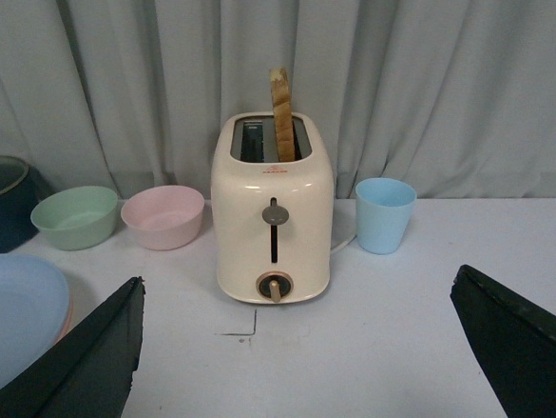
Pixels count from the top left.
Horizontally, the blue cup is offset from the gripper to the right.
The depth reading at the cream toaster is 14 in.
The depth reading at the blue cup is 18 in.
